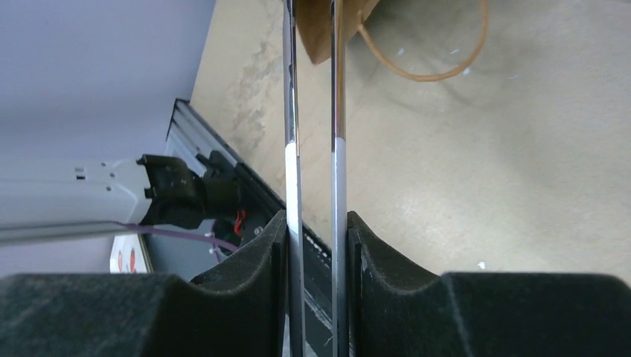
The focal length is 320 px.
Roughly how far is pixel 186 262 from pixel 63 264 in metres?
0.48

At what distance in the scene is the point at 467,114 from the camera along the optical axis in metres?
0.27

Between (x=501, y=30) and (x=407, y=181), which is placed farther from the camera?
(x=407, y=181)

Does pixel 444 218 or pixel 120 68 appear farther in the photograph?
pixel 120 68

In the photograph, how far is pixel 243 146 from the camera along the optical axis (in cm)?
50.3

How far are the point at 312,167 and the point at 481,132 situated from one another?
200mm

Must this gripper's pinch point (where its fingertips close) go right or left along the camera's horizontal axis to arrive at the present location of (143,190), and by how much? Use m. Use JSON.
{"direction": "left", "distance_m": 0.201}

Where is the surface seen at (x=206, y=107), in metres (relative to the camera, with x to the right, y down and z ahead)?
(-0.211, -0.138, 0.588)

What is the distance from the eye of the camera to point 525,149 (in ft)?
0.80

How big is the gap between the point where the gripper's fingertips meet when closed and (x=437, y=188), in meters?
0.18

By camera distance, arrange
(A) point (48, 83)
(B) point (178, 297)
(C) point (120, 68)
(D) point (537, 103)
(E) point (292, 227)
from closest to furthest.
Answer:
(B) point (178, 297), (E) point (292, 227), (D) point (537, 103), (A) point (48, 83), (C) point (120, 68)

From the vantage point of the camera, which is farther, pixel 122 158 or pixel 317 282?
pixel 122 158

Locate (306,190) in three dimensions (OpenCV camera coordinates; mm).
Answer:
(-18, 10, 407)

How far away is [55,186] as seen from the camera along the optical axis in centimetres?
30.9

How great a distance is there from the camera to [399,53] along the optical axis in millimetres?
317

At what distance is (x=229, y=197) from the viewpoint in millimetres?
466

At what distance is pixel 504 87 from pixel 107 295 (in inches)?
11.40

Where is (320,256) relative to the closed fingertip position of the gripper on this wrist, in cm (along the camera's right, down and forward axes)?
(0.0, 7.3, 23.8)

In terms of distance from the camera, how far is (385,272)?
0.256 ft

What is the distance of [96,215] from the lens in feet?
1.12

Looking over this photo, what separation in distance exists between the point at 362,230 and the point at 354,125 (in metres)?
0.25

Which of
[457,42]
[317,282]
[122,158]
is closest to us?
[457,42]

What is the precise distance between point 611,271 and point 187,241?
598 millimetres

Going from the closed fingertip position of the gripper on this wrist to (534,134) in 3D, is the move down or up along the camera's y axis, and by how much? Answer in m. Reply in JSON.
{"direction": "up", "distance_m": 0.052}

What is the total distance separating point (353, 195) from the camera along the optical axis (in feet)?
1.17

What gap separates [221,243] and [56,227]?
0.750 feet

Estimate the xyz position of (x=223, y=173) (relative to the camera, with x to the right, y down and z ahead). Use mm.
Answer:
(-158, -15, 518)
